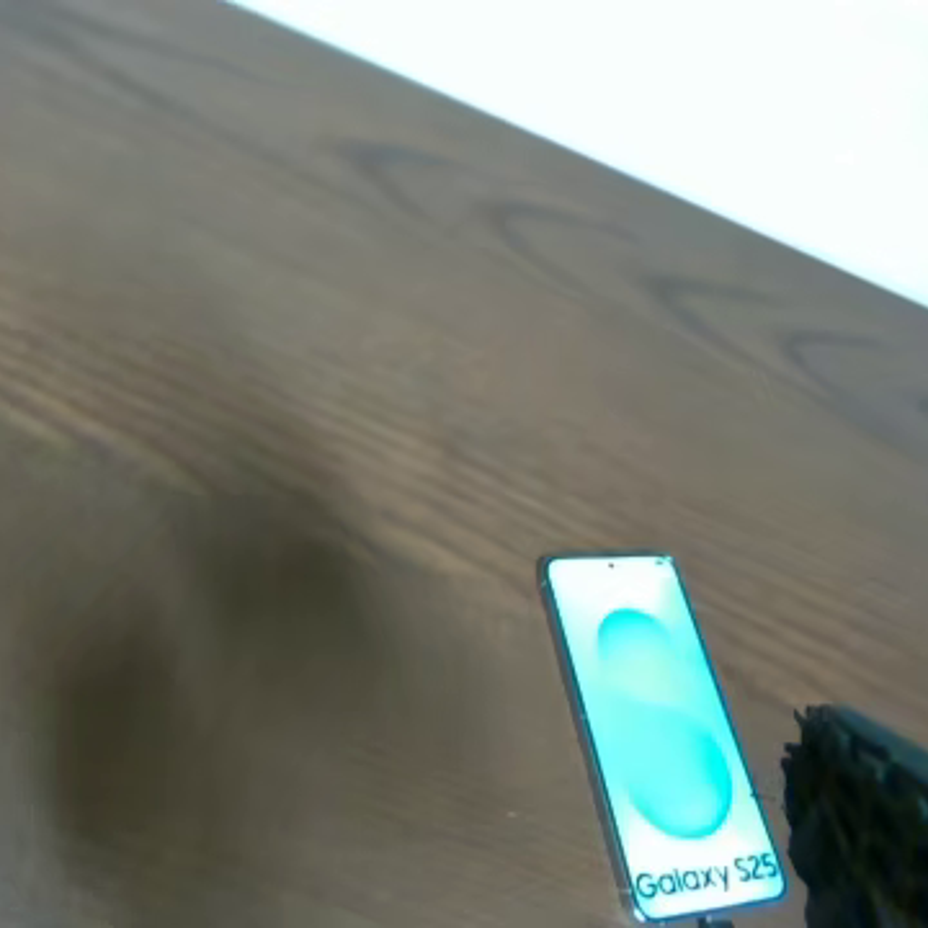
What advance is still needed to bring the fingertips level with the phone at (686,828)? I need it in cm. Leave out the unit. 15.5
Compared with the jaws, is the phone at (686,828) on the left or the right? right
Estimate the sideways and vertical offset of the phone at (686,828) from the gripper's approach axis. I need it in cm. 13.1 right / 19.4 down
